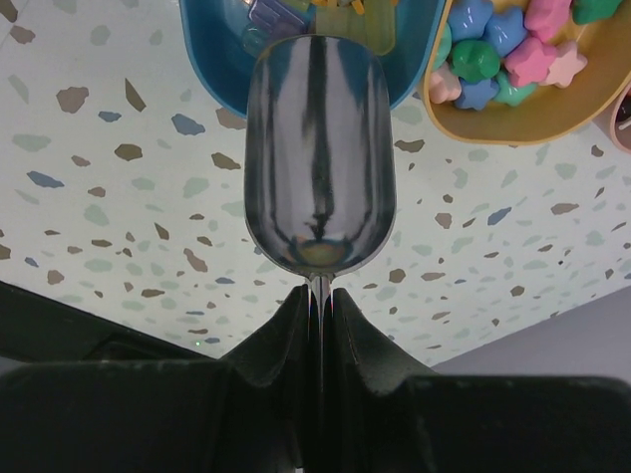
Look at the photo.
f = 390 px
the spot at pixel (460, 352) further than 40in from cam no
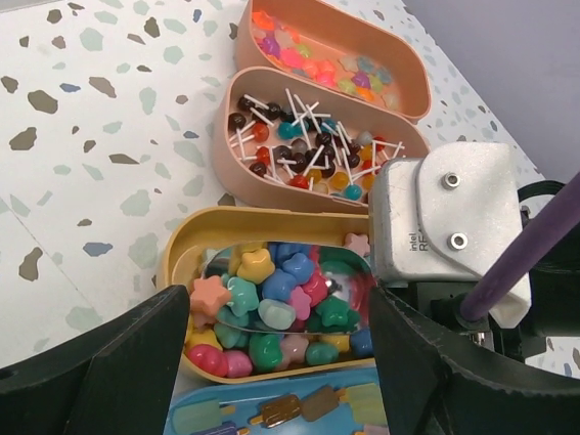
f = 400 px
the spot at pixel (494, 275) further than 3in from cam yes
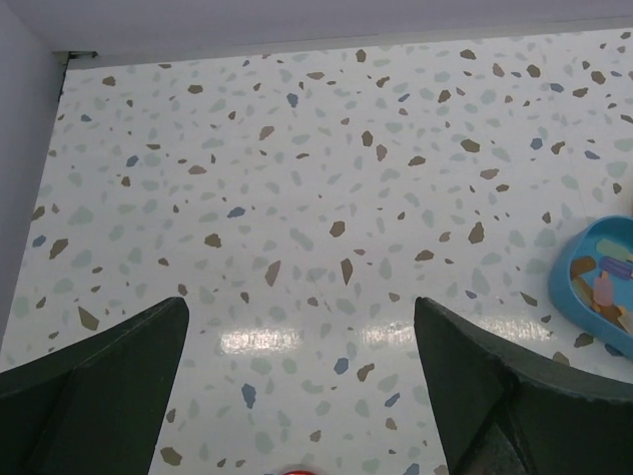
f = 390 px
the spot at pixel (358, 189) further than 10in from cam yes
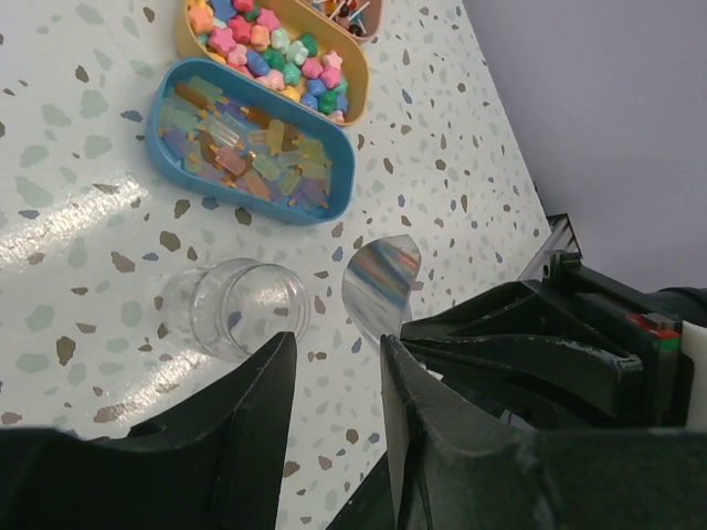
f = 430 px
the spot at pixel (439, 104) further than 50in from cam no
